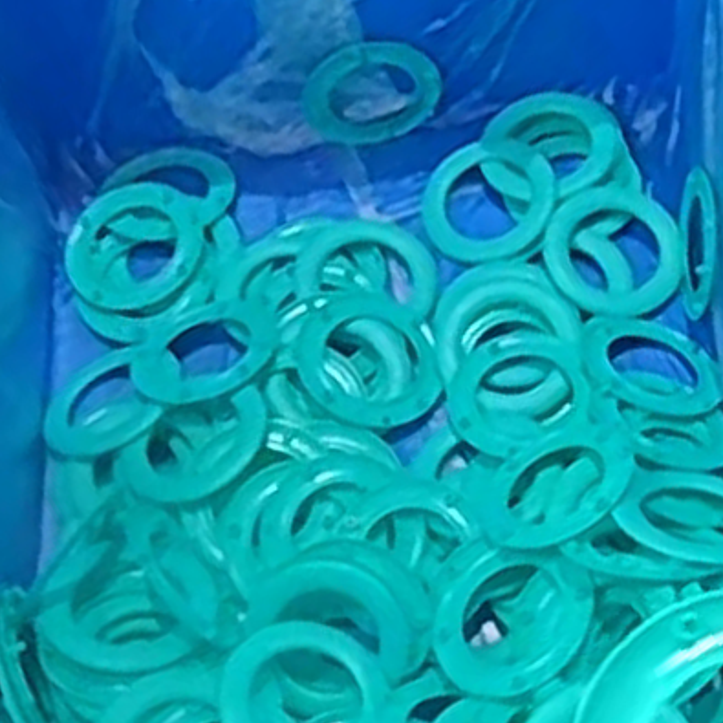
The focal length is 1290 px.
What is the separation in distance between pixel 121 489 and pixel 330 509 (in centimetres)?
14.6

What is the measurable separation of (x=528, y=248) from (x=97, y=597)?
401 millimetres

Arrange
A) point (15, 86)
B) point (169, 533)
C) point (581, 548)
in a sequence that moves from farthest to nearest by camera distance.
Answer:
point (15, 86) → point (169, 533) → point (581, 548)

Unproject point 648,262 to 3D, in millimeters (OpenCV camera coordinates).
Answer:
(215, -74, 959)

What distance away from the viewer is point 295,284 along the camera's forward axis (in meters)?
0.978

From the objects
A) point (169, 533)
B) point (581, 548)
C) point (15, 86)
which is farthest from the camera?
point (15, 86)

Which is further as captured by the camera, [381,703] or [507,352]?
[507,352]

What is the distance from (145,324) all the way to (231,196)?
127 mm

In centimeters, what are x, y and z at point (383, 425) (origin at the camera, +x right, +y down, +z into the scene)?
(1.5, 4.5, 89.8)

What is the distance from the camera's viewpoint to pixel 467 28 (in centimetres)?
98.2

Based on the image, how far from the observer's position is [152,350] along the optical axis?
94.5 centimetres

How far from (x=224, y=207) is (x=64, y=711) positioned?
1.362ft

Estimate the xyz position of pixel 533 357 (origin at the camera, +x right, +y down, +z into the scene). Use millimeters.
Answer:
(123, -3, 917)

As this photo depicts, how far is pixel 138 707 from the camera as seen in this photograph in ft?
2.541

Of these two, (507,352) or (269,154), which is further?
(269,154)

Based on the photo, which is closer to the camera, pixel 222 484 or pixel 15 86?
pixel 222 484

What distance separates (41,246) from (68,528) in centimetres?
22.9

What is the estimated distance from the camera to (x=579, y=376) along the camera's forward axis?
89.7 centimetres

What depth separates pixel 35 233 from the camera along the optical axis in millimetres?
1001

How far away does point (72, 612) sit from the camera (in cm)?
80.9

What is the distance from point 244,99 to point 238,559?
38.3cm

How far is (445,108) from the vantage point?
1.046m

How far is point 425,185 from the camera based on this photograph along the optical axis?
102.2 cm
